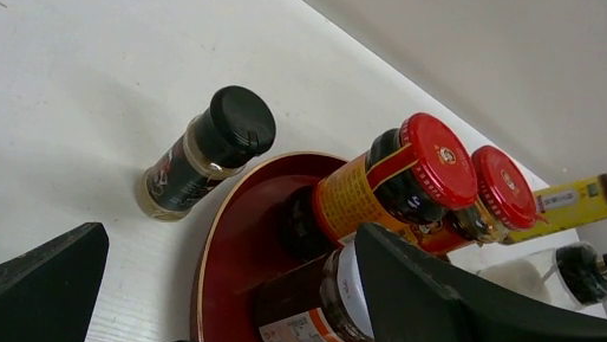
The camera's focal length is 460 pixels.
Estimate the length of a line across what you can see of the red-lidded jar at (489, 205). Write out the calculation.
Actual size ≈ 7.6 cm
Endpoints: (453, 250), (518, 170)
Size in pixels = √((518 - 453)² + (250 - 170)²) = 103 px
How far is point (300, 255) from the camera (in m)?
0.353
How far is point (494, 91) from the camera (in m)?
0.686
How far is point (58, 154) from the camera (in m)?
0.289
